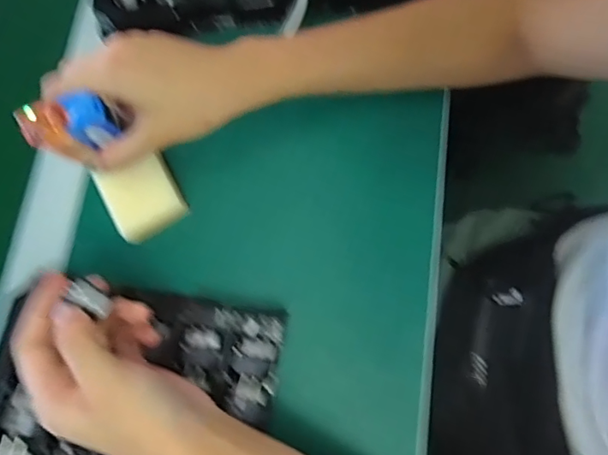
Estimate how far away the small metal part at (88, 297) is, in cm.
30.5
